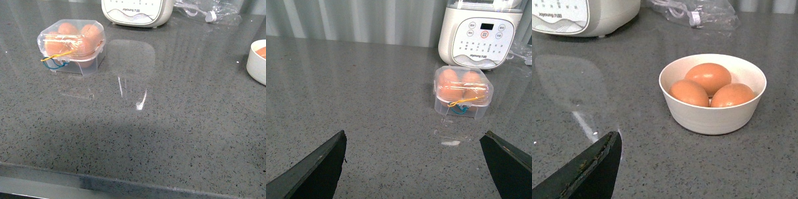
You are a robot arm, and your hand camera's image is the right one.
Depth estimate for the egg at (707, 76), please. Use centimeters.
That's 30 centimetres.
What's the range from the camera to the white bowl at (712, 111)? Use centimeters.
It's roughly 24 centimetres from the lens.
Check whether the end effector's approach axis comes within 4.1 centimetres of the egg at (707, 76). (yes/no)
no
